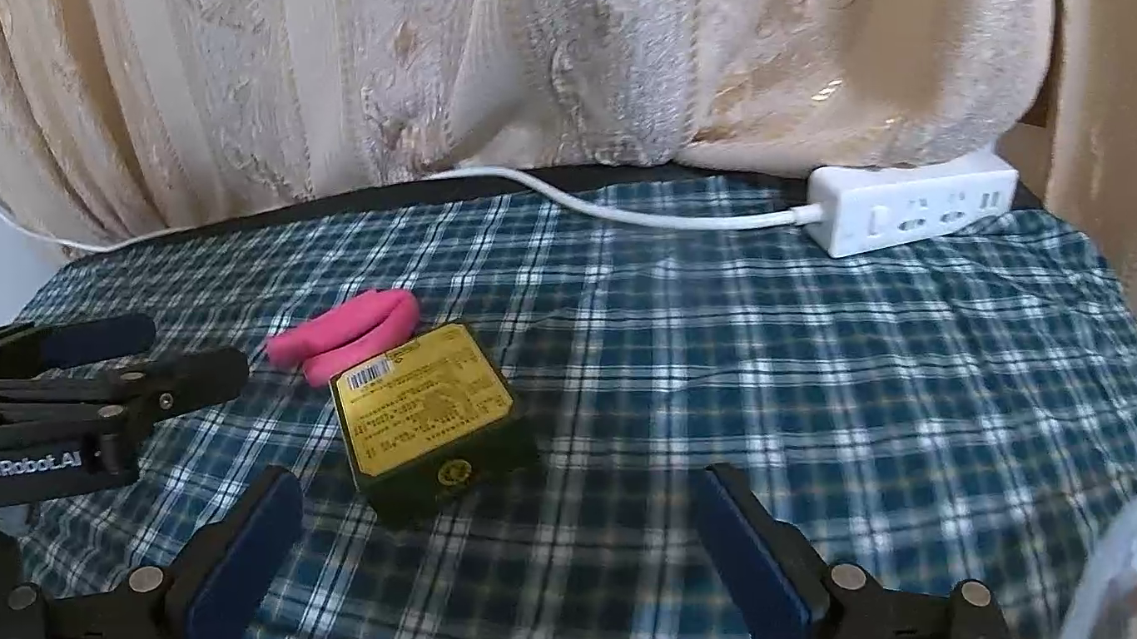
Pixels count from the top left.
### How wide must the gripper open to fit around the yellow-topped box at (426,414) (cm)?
I'd estimate 6.3 cm.

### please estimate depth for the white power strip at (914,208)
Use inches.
8.6 in from the camera.

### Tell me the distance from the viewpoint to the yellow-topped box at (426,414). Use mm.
180 mm, roughly.

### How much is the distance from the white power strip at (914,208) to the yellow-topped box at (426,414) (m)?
About 0.285 m.

